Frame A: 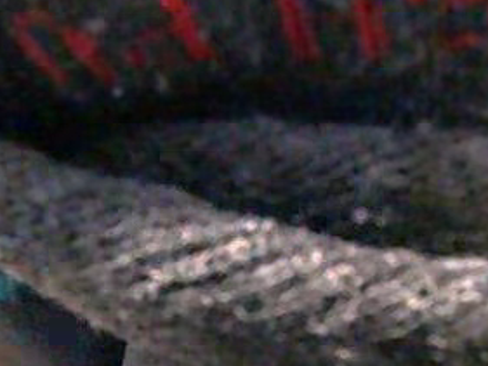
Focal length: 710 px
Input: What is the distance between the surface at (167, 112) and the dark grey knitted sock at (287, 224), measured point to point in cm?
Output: 1.3
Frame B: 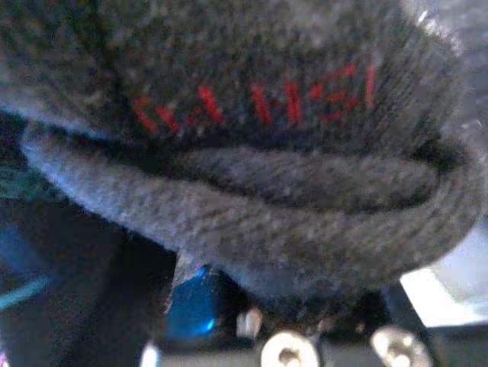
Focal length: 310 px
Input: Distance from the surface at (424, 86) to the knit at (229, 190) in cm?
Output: 3.6
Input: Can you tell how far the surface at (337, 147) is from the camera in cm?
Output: 5.4
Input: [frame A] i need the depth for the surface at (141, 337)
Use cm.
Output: 5.2
